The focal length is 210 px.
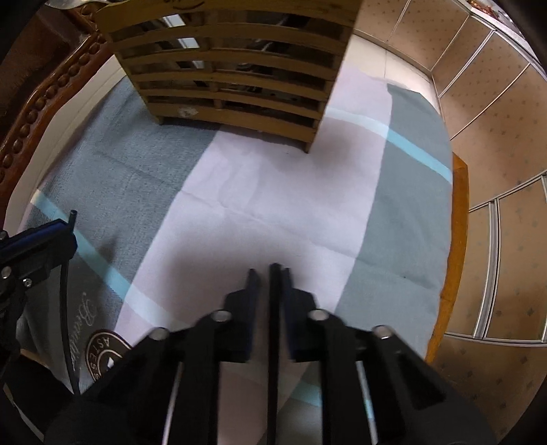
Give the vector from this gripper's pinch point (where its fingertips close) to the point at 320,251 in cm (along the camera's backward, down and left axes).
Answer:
(-0.3, -1.8, -3.0)

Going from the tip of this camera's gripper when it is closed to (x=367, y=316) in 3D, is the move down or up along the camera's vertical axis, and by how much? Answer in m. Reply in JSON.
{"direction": "down", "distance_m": 0.025}

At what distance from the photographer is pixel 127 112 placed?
0.518ft

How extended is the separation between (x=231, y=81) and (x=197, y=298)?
0.438 ft

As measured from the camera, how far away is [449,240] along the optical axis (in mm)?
131

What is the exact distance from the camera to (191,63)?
0.093m

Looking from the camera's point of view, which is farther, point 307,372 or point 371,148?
point 371,148

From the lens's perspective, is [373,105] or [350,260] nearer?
[350,260]

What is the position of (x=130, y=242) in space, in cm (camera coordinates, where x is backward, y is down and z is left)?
(-13.1, 1.5, 10.5)

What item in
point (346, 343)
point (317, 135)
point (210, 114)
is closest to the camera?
point (346, 343)

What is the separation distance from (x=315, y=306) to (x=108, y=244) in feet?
0.506

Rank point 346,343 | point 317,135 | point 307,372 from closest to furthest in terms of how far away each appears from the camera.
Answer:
1. point 346,343
2. point 307,372
3. point 317,135

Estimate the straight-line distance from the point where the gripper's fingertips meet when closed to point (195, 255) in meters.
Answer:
0.053

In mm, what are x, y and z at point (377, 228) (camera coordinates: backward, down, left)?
(-135, 4, -75)

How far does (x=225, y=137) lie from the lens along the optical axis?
0.512ft

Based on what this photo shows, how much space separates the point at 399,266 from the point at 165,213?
17.1 cm

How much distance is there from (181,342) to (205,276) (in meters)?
0.064

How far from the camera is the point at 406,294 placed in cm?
12.3

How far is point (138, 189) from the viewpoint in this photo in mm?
142

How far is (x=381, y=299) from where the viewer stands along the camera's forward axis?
0.402 feet

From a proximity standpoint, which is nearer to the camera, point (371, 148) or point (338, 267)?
point (338, 267)

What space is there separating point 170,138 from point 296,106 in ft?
0.364

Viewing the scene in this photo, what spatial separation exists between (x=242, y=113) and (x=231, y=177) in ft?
0.153

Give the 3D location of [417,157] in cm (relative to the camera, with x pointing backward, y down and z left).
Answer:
(-14.8, -5.8, -13.0)

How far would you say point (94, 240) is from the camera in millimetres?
129

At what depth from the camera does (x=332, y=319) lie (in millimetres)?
74

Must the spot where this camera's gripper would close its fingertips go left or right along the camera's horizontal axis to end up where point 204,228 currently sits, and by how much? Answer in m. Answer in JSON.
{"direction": "left", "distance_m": 0.046}
